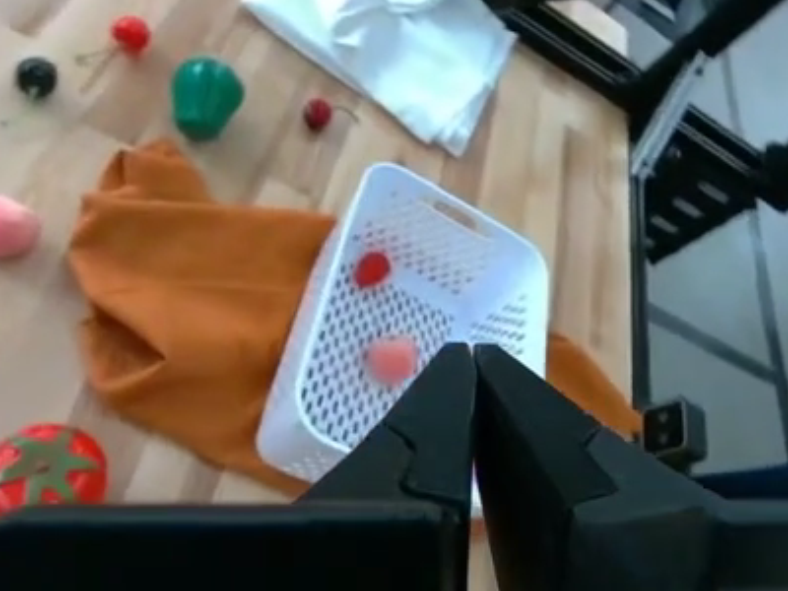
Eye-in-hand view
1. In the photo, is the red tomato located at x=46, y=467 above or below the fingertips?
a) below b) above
a) below
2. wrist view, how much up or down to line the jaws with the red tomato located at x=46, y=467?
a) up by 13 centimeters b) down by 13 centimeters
b) down by 13 centimeters
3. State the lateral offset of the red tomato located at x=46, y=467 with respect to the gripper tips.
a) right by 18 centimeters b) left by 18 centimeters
b) left by 18 centimeters
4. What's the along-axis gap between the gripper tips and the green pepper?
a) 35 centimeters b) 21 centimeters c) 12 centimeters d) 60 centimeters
a) 35 centimeters
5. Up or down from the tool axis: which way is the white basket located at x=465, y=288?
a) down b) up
a) down
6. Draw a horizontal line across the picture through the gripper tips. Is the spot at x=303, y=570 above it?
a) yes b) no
b) no
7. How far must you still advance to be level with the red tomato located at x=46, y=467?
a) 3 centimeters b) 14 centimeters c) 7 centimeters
b) 14 centimeters
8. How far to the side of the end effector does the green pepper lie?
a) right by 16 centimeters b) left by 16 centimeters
b) left by 16 centimeters
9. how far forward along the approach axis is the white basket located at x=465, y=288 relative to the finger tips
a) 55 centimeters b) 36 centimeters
b) 36 centimeters
